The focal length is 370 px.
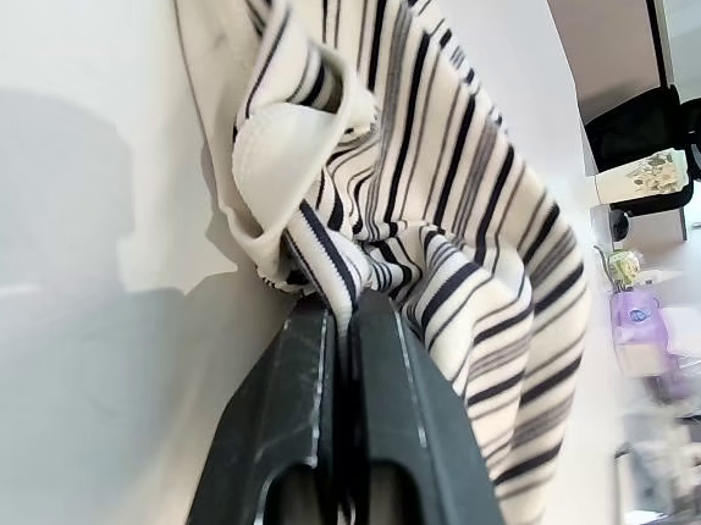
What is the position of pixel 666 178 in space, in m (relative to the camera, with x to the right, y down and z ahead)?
(0.609, -0.161, 0.720)

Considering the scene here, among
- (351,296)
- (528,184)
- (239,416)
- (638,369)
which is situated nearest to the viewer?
(239,416)

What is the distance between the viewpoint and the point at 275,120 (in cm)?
9.3

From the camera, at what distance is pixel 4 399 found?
2.56 inches

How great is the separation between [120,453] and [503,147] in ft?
0.48

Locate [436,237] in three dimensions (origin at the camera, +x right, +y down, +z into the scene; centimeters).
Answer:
(2.9, -0.8, 12.5)

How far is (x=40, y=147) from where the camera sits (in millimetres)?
76

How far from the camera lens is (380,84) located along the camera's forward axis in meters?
0.13

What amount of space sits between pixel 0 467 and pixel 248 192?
0.07 meters

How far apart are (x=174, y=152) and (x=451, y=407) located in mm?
86

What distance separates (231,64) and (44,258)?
65 mm

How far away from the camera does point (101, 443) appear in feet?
0.24

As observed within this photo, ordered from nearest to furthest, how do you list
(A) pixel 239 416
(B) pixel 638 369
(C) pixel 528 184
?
(A) pixel 239 416 < (C) pixel 528 184 < (B) pixel 638 369

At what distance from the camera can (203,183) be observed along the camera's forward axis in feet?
0.32

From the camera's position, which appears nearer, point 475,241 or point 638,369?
point 475,241

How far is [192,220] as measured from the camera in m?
0.09

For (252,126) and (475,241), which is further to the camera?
(475,241)

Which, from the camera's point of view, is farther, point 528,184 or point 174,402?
point 528,184

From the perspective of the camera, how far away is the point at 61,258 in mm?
75

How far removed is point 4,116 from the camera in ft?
0.24

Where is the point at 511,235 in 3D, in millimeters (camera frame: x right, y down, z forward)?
(60, -10, 140)

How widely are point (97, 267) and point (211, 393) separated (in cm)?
3.8

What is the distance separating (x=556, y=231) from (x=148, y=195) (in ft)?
0.43
